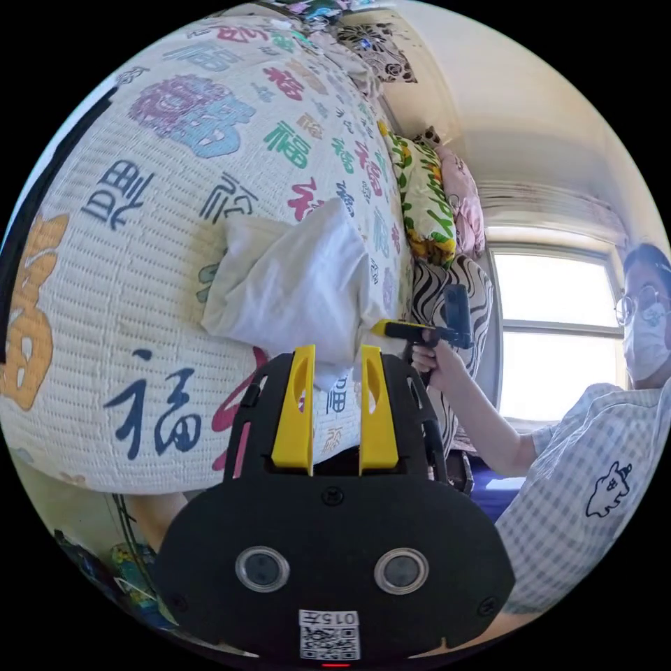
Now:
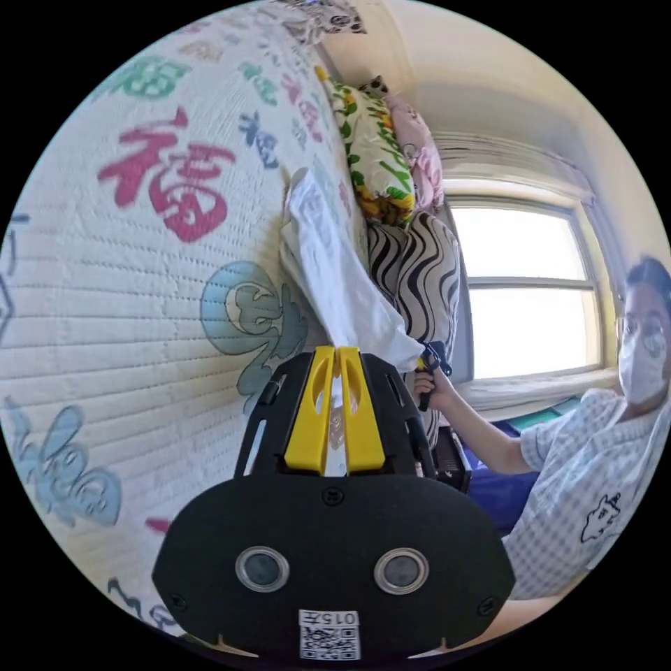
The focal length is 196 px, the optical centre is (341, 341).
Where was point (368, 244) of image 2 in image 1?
[414, 278]
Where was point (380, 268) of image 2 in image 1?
[421, 299]
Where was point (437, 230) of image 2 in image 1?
[471, 270]
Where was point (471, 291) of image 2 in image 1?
[505, 333]
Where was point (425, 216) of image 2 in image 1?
[462, 258]
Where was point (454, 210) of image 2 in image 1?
[497, 256]
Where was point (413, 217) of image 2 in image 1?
[453, 258]
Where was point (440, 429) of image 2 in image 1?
[455, 451]
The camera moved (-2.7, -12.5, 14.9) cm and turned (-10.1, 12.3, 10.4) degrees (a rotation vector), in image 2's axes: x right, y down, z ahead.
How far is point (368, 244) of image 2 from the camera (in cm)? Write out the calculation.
Same point in image 1: (414, 278)
Lens distortion: too large to triangulate
Depth by eye ≈ 90.3 cm
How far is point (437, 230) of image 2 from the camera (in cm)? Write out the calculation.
Same point in image 1: (471, 270)
Lens distortion: too large to triangulate
Depth by eye ≈ 74.0 cm
